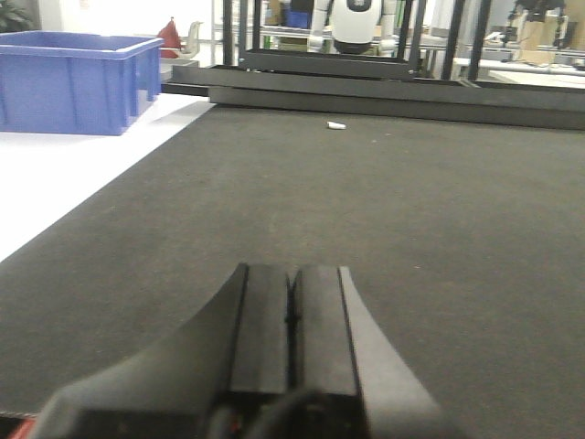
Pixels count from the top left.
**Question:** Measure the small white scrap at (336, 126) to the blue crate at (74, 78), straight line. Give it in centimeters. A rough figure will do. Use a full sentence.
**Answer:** The Euclidean distance from the small white scrap at (336, 126) to the blue crate at (74, 78) measures 51 centimeters.

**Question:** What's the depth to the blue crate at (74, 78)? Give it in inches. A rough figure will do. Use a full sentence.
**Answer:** The estimated depth of the blue crate at (74, 78) from the camera is 33 inches.

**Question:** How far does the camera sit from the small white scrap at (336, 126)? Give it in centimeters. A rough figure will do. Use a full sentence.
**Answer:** Relative to the camera, the small white scrap at (336, 126) sits at a depth of 90 centimeters.

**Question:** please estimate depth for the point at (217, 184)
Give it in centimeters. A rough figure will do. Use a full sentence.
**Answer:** The point at (217, 184) lies at roughly 59 centimeters from the camera.

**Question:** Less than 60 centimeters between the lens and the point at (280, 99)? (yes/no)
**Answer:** No.

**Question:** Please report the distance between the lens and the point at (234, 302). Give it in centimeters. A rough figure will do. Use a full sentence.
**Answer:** The point at (234, 302) has a depth from the camera of 10 centimeters.

